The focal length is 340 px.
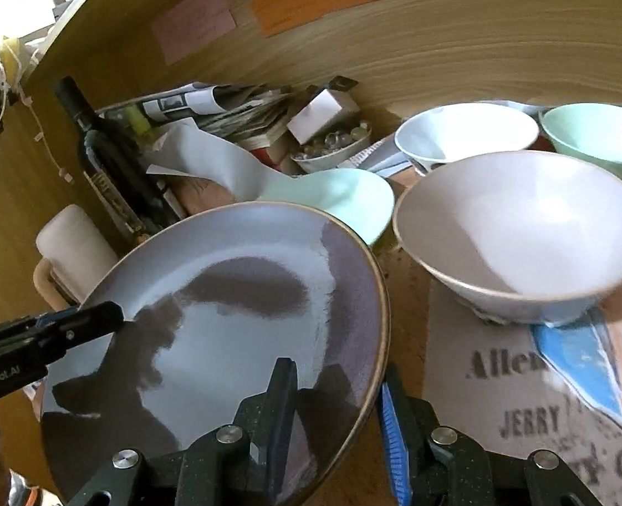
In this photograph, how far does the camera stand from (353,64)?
388 mm

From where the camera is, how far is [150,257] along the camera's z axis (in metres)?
0.207

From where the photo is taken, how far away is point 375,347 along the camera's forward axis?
0.111 m

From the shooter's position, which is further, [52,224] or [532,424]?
[52,224]

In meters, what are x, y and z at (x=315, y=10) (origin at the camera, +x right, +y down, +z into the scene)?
(0.001, -0.307, 0.352)

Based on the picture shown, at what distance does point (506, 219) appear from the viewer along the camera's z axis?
221 millimetres

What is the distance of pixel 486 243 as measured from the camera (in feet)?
0.727

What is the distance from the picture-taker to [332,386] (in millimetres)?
111

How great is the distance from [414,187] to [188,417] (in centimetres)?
19.3

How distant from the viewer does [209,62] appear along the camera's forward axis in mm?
444

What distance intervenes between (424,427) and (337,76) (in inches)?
15.26

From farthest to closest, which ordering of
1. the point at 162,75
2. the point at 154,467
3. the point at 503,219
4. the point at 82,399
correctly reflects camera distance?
the point at 162,75 → the point at 503,219 → the point at 82,399 → the point at 154,467

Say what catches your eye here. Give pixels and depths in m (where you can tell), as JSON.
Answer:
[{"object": "mint bowl", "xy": [613, 142]}, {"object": "pinkish bowl", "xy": [524, 242], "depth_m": 0.207}, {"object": "white bowl", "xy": [463, 133], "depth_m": 0.335}]

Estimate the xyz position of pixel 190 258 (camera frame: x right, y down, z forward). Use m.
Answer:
(-0.075, 0.003, 0.205)

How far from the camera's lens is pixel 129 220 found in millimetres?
366

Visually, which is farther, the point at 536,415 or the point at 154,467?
the point at 536,415

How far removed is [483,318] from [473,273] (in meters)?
0.044

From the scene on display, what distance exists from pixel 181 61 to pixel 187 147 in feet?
0.653
